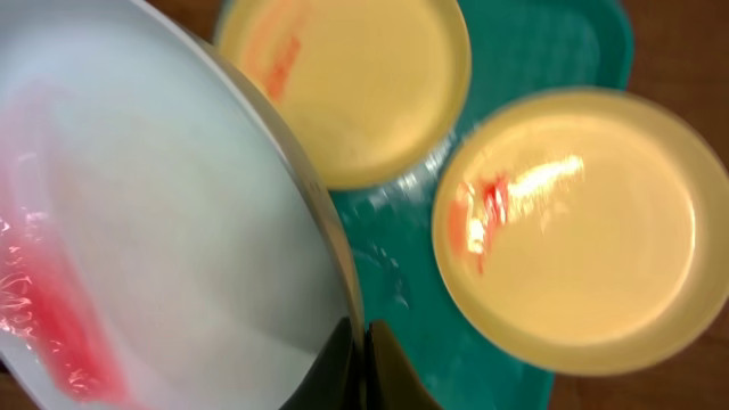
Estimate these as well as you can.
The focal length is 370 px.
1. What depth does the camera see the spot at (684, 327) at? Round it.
Roughly 25 centimetres.
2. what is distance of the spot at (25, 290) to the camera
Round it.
Looks like 13 centimetres.
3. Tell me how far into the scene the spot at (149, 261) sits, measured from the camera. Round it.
11 centimetres.
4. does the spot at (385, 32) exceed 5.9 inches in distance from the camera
yes
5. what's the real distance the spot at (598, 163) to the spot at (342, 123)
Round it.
Roughly 19 centimetres in a straight line.
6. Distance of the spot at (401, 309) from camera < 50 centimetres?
yes
